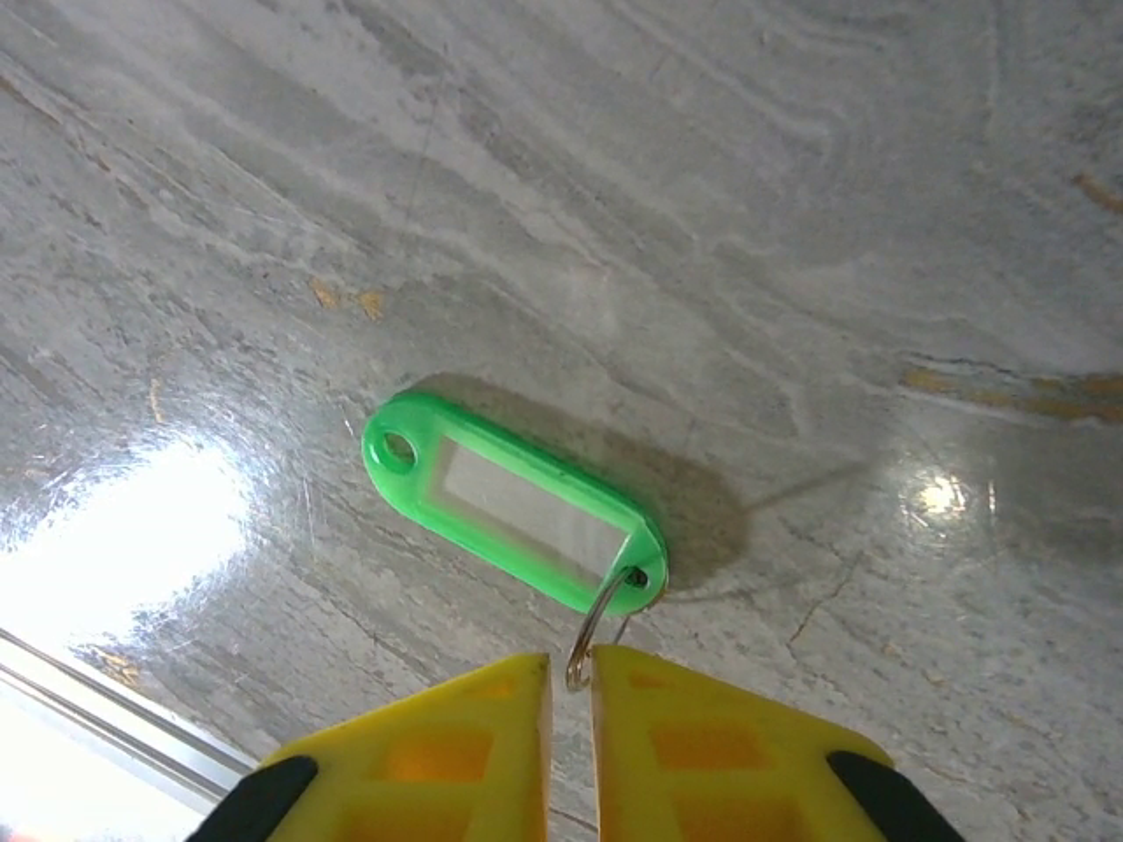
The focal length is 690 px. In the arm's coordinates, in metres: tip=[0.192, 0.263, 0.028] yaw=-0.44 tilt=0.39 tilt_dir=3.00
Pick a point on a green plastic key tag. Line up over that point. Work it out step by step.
Green plastic key tag: pixel (450, 469)
Spot straight below the gripper: (601, 613)
Gap right in the picture ≈ -0.025 m
Gap up in the picture ≈ 0.019 m
Picture right, in the arm's axes = (cos(yaw), sin(yaw)) = (cos(-0.44), sin(-0.44)) = (0.905, -0.426)
Picture up, in the arm's axes = (-sin(yaw), cos(yaw)) = (0.426, 0.905)
Move = gap right · picture right + gap up · picture up = -0.025 · (0.905, -0.426) + 0.019 · (0.426, 0.905) = (-0.015, 0.028) m
Goal = tip + move = (0.192, 0.263) + (-0.015, 0.028) = (0.177, 0.291) m
Length of the move = √((-0.015)² + 0.028²) = 0.032 m
Lined up to begin with (within 0.02 m)? 0.032 ≥ 0.02, so no
